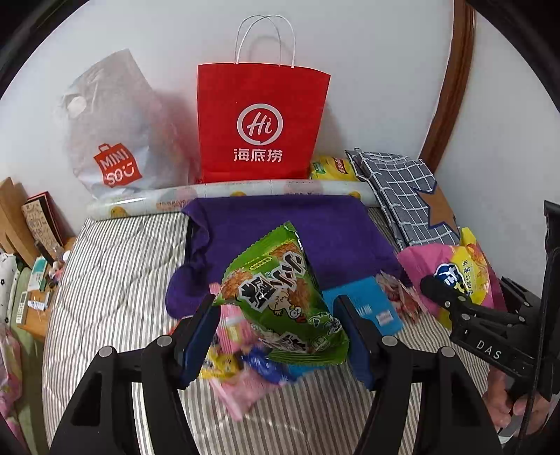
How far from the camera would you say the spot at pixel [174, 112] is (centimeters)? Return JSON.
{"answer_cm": 37.4}
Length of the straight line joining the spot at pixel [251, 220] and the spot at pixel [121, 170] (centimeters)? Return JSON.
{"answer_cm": 27.3}
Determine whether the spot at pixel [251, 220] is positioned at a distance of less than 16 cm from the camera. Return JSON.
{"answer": false}
